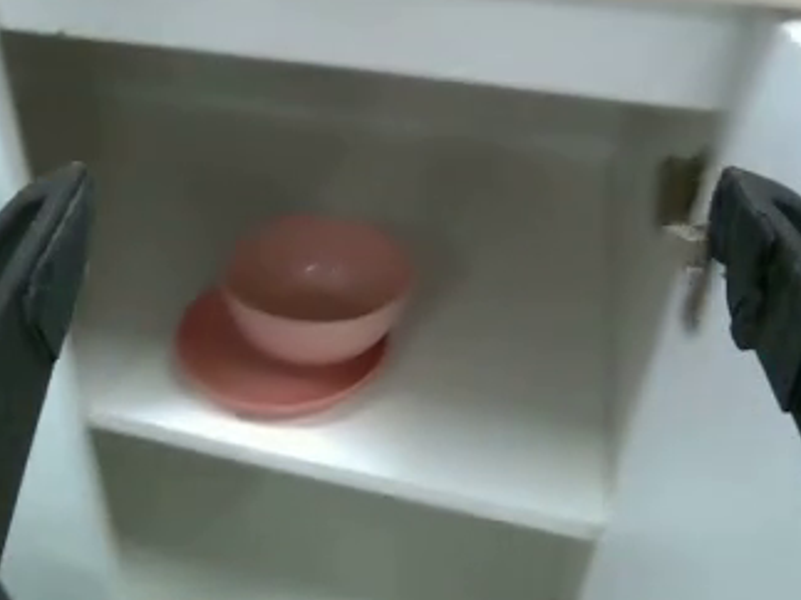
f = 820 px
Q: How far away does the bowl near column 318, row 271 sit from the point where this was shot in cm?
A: 64.9 cm
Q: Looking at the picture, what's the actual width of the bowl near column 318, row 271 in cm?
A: 13.2 cm
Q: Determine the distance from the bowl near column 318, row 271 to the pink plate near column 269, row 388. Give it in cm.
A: 11.3 cm
